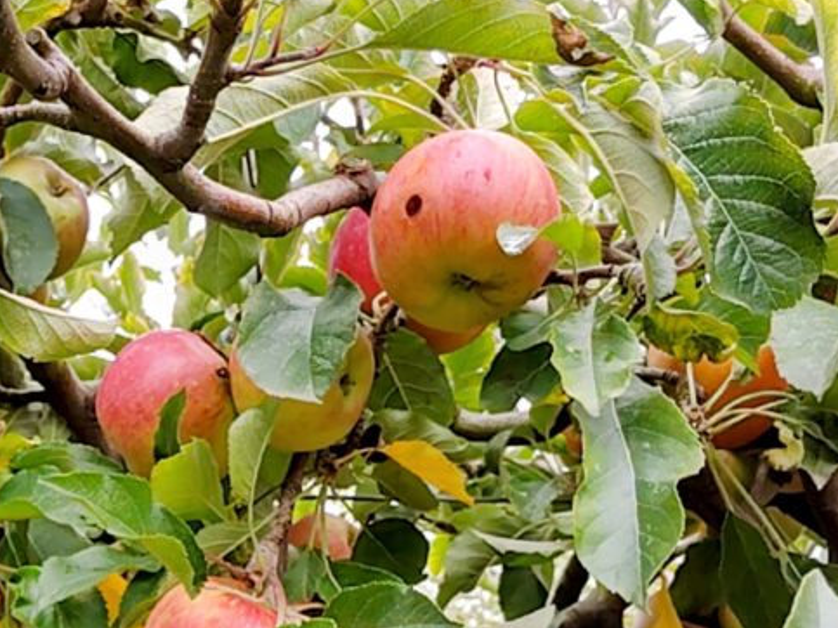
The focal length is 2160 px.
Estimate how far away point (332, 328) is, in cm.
74.5
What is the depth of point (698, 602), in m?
0.911
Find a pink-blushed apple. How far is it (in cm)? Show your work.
Pixel: (462, 233)
Endpoints: (427, 342), (495, 132)
Apparent size = √((495 - 427)² + (342 - 132)²) = 221 px
Actual size ≈ 7.4 cm
Depth = focal length · actual size / apparent size = 2160 · 7.4 / 221 = 72.3 cm
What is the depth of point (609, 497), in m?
0.683
